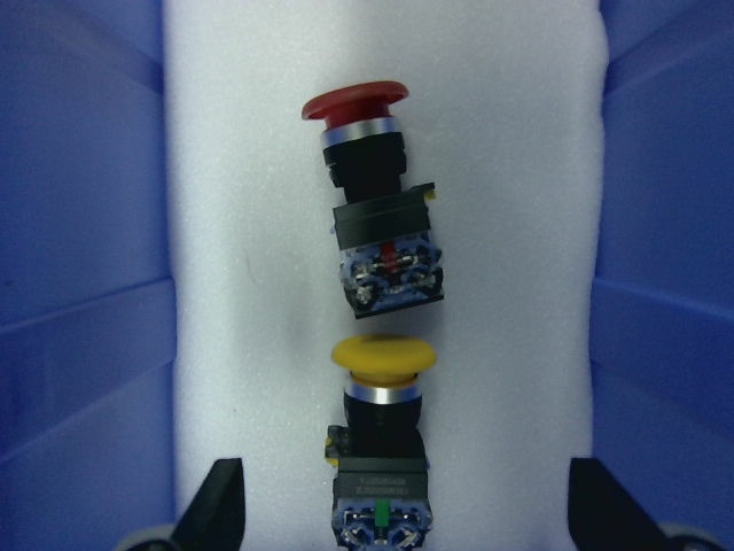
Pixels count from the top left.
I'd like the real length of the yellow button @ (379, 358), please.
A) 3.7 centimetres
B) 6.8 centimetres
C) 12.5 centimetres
A
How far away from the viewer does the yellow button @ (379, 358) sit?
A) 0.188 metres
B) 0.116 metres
A
